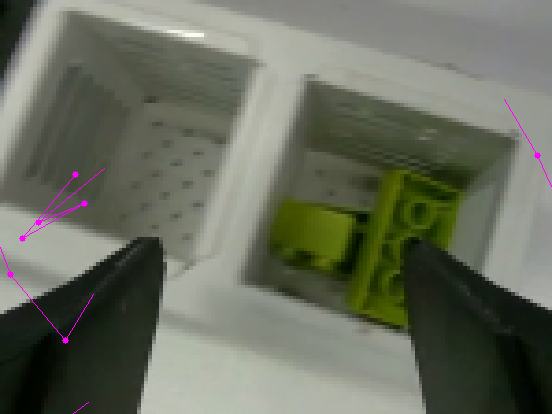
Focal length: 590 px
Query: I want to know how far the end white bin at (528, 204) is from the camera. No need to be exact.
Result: About 19 centimeters from the camera.
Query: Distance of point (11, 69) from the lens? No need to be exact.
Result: Looks like 21 centimeters.
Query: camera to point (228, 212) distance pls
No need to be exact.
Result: Point (228, 212) sits about 20 centimeters away.
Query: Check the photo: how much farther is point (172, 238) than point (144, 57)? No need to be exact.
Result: Point (172, 238) sits 7 centimeters further back.
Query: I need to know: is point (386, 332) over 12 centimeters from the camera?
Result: yes
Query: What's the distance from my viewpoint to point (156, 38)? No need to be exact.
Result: Around 21 centimeters.
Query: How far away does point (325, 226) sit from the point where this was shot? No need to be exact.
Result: Around 24 centimeters.
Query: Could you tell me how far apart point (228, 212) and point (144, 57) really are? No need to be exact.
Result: They're about 9 centimeters apart.
